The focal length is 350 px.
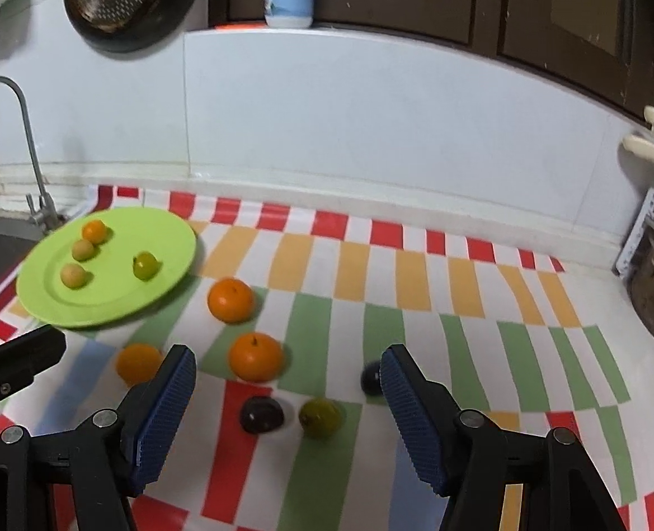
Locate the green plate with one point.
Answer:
[166, 230]

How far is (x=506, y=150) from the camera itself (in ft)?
1.28

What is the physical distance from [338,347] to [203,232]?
0.23 meters

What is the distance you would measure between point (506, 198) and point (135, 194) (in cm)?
53.4

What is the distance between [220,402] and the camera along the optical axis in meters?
0.23

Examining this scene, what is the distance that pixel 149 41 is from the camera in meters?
0.32

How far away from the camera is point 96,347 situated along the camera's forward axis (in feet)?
0.81

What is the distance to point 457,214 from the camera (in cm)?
43.6

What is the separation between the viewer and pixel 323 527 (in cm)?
16.6

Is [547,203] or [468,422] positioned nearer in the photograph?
[468,422]

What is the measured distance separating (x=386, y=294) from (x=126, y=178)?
1.317ft

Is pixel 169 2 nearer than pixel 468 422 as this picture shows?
No

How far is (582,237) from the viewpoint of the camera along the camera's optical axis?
0.44 meters

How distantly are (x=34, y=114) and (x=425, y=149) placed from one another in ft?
2.06

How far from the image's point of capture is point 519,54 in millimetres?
363

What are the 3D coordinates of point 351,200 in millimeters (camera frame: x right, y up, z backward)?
(32, 83, -438)

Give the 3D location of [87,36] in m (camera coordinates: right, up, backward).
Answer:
(-0.310, 0.310, -0.299)

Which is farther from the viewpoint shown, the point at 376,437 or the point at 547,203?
the point at 547,203
